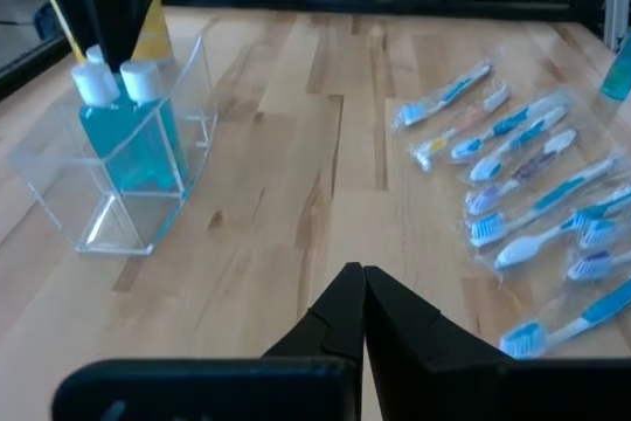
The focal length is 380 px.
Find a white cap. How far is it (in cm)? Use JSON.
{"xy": [92, 76], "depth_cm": 23.5}
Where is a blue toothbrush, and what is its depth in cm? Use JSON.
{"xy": [526, 343], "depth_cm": 19.9}
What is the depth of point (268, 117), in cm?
38.3
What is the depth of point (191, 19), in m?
0.588
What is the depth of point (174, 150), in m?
0.281
